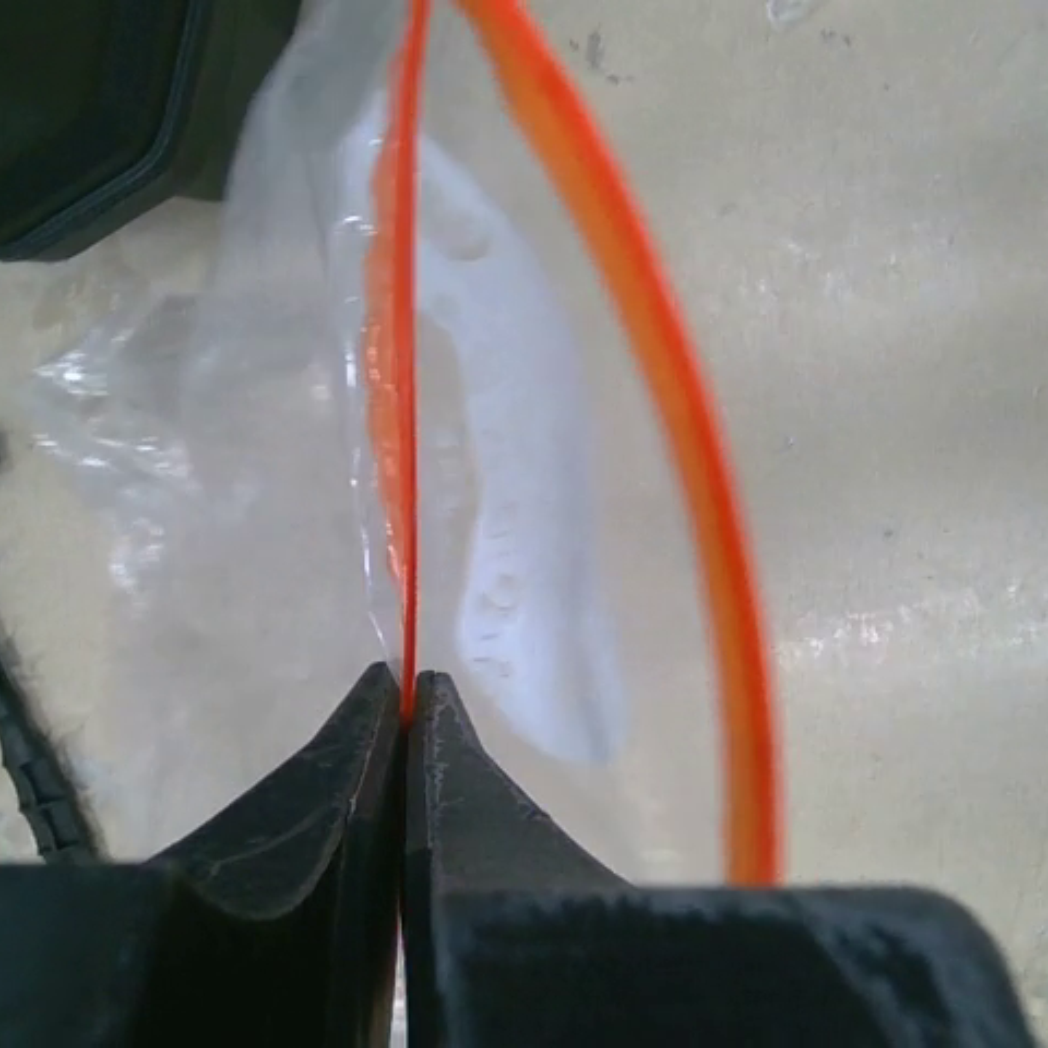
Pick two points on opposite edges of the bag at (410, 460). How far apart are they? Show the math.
True span: about 22.2 cm
Opposite edges: (108, 508), (712, 414)
Span in the image = sqrt((712 - 108)^2 + (508 - 414)^2) = 611 px
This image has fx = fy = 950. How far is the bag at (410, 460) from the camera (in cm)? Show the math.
Distance from the camera = focal length * true span / span in the image = 950 * 22.2 / 611 = 34.5 cm
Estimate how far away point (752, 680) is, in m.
0.33
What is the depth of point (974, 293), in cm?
28.7
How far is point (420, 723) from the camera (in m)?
0.12
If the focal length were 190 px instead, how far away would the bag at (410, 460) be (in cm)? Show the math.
Distance from the camera = focal length * true span / span in the image = 190 * 22.2 / 611 = 6.9 cm
